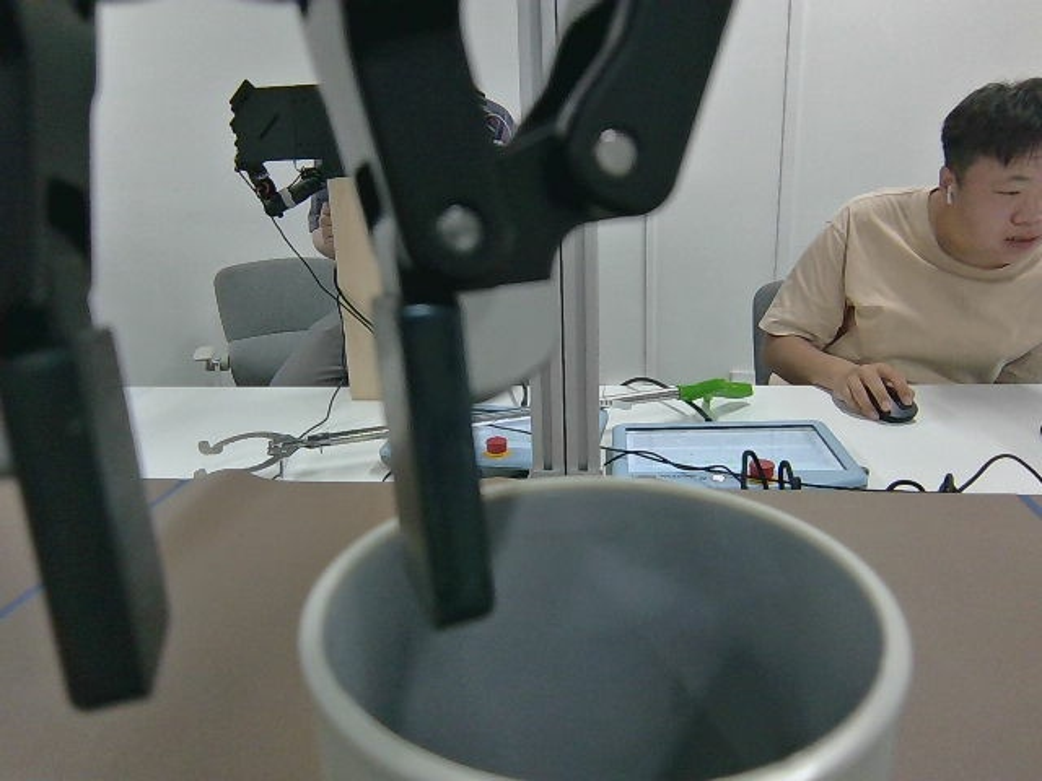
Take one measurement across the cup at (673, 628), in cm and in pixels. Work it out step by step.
True size: about 8.8 cm
Edge pixels: (302, 628), (906, 628)
Size in the image = 906 - 302 = 604 px
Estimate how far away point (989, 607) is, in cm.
50.9
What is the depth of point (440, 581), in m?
0.102
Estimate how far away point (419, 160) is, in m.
0.091
